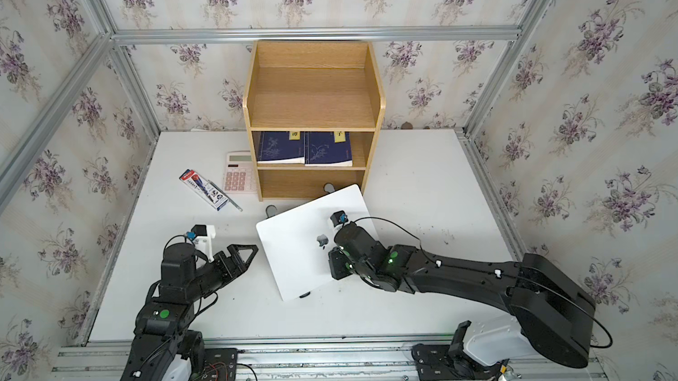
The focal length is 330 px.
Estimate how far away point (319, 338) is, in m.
0.806
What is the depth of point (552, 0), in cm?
88.0
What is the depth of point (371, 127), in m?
0.793
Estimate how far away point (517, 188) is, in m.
1.041
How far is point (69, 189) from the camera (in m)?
0.820
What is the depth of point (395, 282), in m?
0.607
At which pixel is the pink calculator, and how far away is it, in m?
(239, 178), 1.067 m
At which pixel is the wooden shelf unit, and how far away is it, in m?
(314, 109), 0.835 m
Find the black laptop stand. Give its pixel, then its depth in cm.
(271, 211), 87.0 cm
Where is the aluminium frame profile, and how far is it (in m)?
(111, 38), 0.941 m
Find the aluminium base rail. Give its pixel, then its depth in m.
(276, 378), 0.733 m
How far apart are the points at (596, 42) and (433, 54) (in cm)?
39.9
